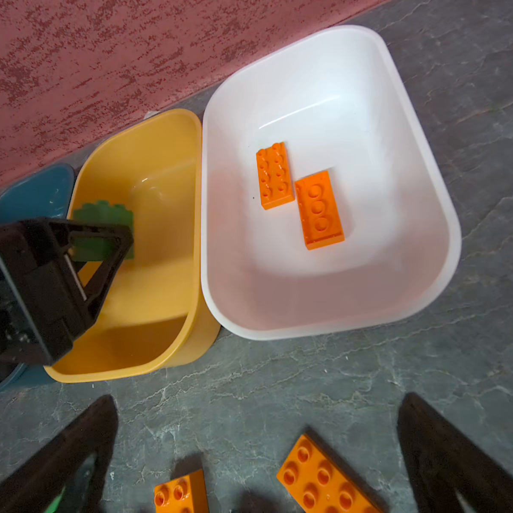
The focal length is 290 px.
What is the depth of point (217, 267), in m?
0.22
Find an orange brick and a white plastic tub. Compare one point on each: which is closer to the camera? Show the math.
Orange brick: at (313, 187), depth ≈ 25.8 cm
White plastic tub: at (322, 98), depth ≈ 30.0 cm
Depths: 25.8 < 30.0
Closer: orange brick
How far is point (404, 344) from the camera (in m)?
0.20
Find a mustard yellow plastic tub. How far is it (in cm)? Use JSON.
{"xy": [157, 326], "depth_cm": 28.6}
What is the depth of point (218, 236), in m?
0.24
